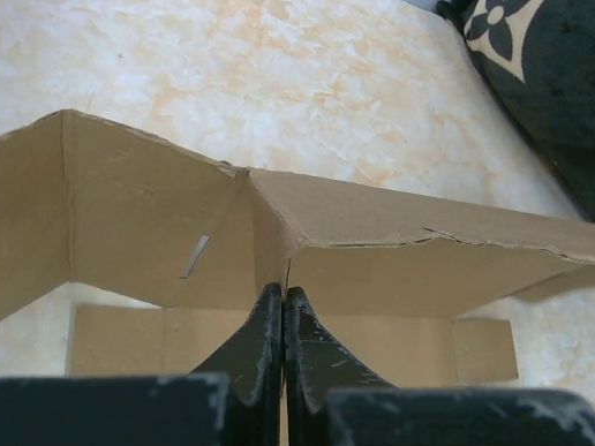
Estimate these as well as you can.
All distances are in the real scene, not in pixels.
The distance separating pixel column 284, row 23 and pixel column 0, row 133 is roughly 27.6 cm.
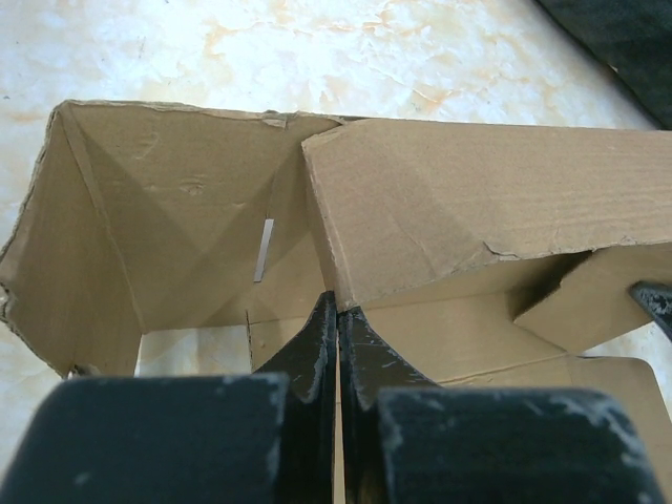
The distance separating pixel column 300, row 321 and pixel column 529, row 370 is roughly 18.8 cm.
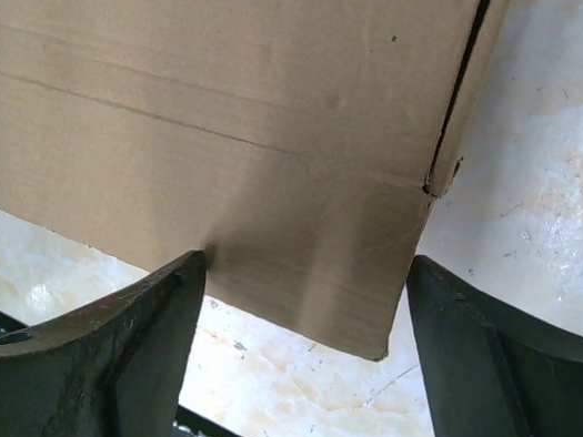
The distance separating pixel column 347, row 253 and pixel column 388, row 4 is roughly 7.0 cm.
